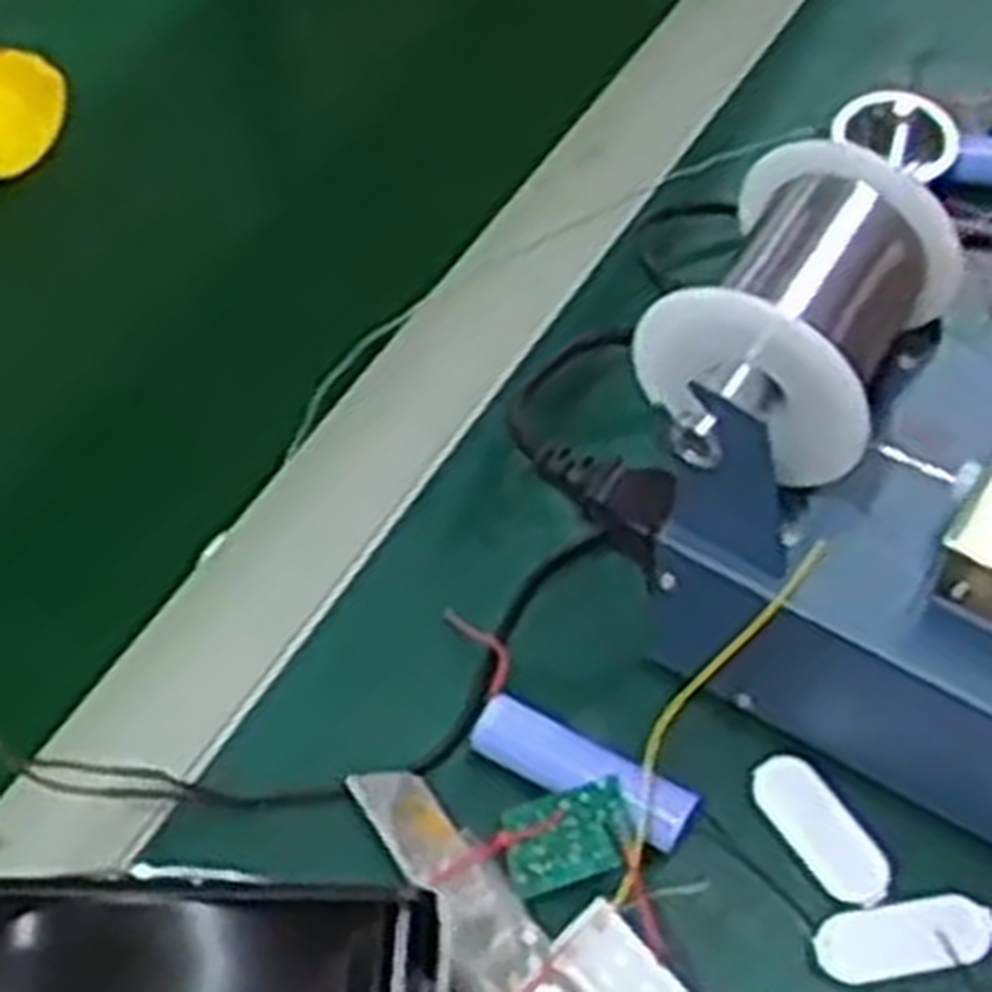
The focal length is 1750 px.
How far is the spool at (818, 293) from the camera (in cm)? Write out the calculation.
Endpoints: (878, 156), (701, 465)
Physical span ≈ 9.6 cm
Span in the image = sqrt((878 - 701)^2 + (465 - 156)^2) = 356 px
Distance from the camera = focal length * physical span / span in the image = 1750 * 9.6 / 356 = 47.2 cm
